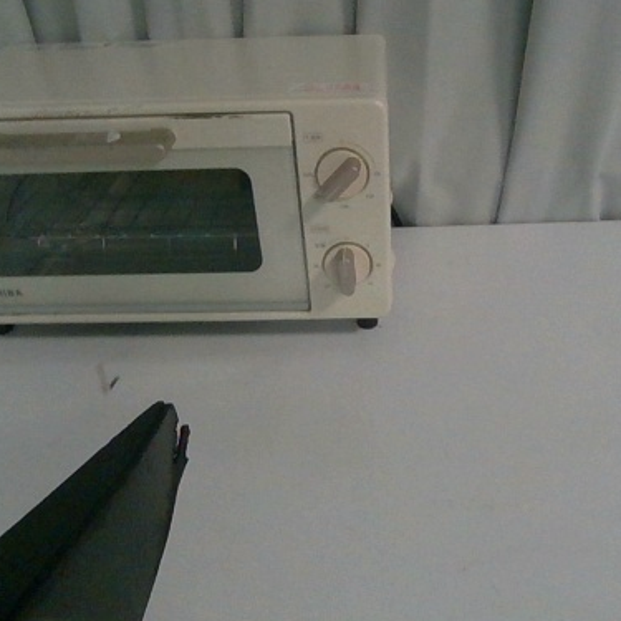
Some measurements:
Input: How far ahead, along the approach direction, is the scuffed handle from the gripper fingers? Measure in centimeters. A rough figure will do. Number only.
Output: 31
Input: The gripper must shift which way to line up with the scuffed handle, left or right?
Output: left
